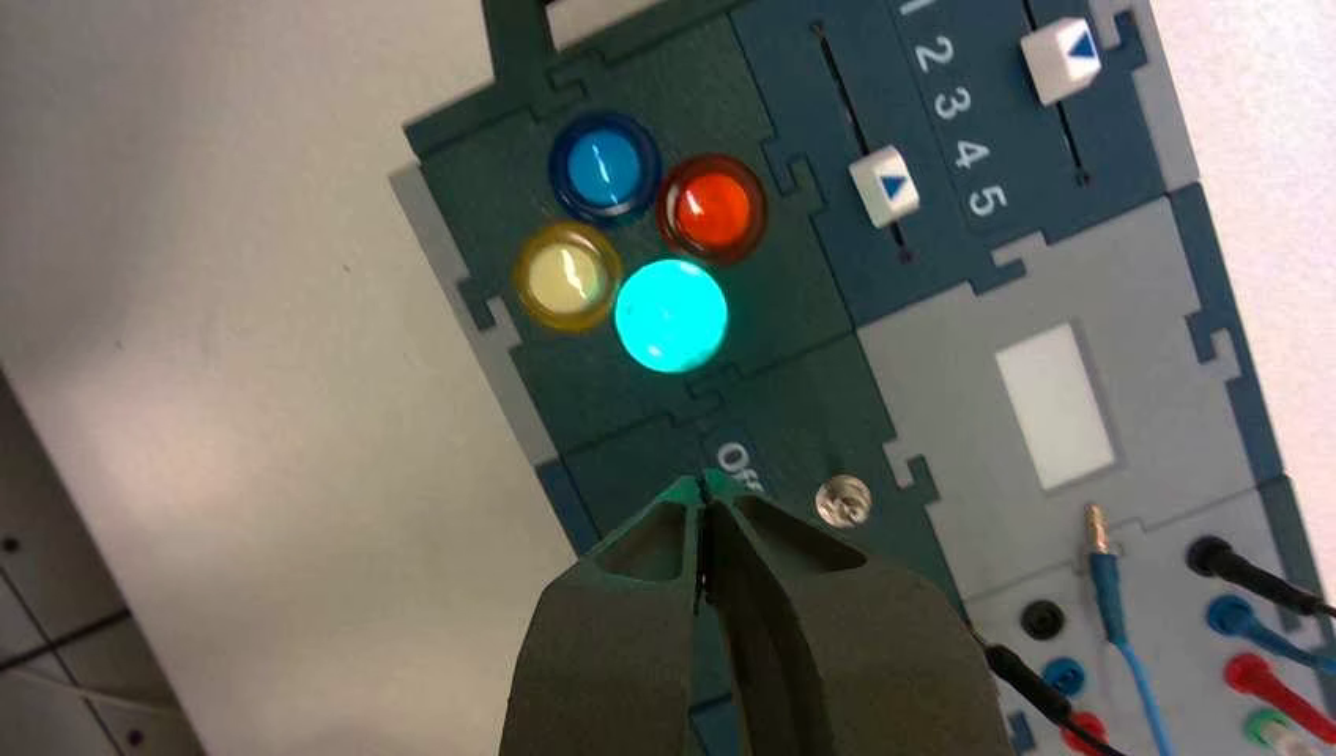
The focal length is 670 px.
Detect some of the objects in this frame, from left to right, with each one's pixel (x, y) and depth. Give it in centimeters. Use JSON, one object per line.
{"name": "gray electronic task board", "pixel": [939, 284], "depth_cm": 20.2}
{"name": "blue banana plug cable", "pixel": [1103, 563], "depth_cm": 20.6}

